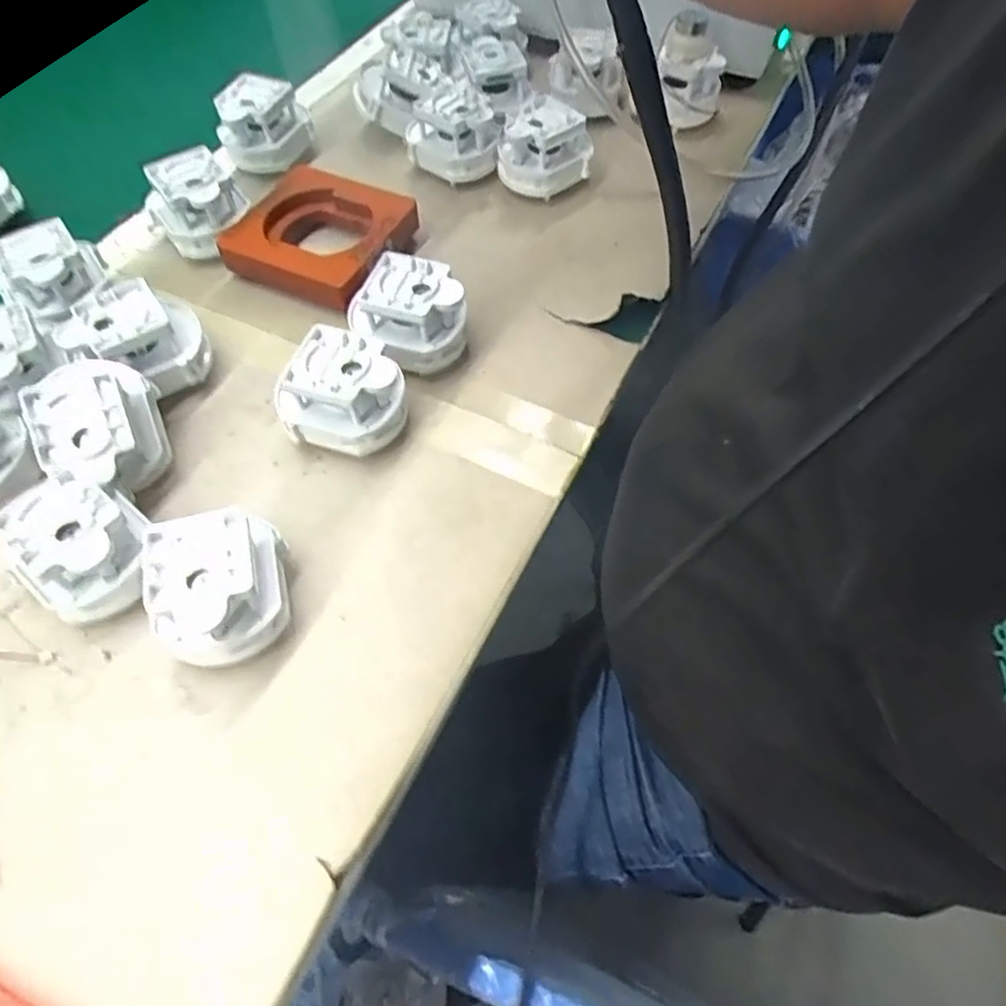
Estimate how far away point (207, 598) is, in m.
0.29
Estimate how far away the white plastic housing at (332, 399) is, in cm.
37.1
